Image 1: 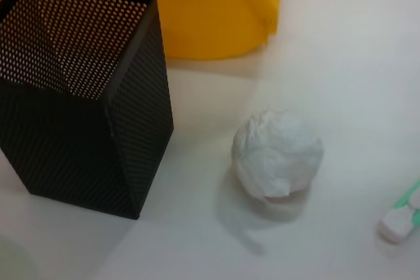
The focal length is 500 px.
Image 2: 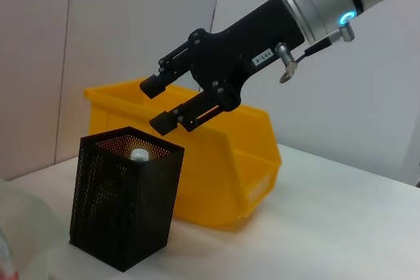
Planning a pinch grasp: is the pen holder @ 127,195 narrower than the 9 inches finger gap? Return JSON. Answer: {"answer": true}
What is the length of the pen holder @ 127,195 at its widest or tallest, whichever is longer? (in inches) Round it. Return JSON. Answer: {"answer_in": 5}
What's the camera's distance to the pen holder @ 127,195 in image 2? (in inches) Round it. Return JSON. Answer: {"answer_in": 17}
